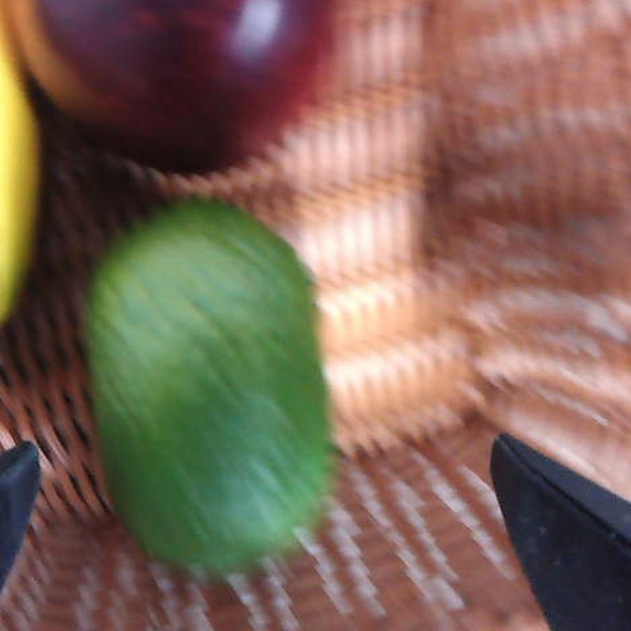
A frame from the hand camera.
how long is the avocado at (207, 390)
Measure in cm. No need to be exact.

8

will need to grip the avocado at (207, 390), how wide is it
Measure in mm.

49

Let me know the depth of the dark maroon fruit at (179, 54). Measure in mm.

106

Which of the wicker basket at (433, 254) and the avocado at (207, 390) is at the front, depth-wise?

avocado

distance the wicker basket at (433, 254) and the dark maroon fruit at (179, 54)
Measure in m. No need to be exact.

0.11

